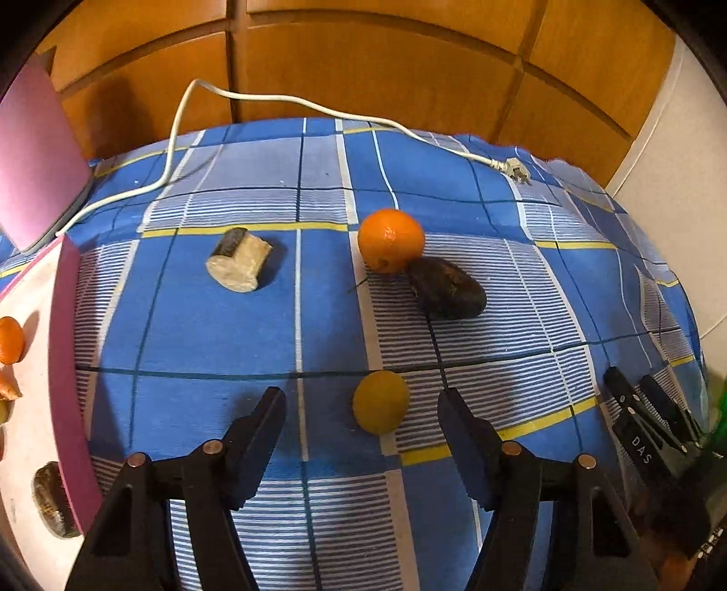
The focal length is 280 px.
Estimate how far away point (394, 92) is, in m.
0.285
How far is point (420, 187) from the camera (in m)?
0.236
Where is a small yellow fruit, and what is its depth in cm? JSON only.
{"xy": [380, 401], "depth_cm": 11.6}
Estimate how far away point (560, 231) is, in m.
0.229
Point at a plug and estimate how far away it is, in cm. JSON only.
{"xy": [516, 168], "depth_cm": 26.6}
